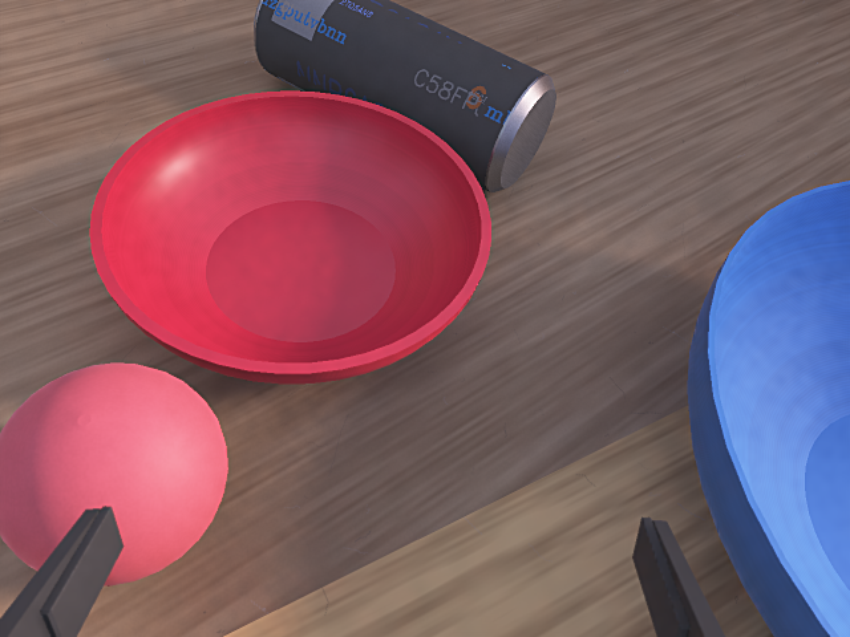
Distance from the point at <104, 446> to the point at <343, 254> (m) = 0.130
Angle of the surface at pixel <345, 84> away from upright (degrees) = 7
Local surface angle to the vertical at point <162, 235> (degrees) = 53
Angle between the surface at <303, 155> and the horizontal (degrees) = 39
